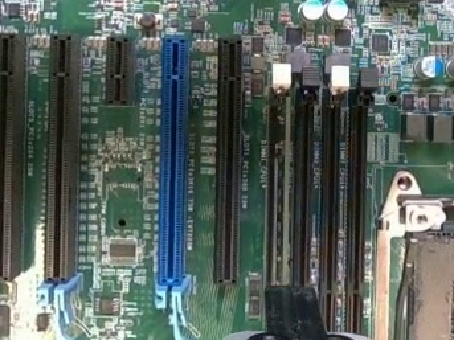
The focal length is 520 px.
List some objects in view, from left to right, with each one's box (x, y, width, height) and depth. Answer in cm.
black PCIe slot: [45, 34, 36, 248], 19.1 cm
black PCIe slot: [213, 37, 31, 246], 19.6 cm
cylindrical capacitor: [413, 56, 28, 23], 19.5 cm

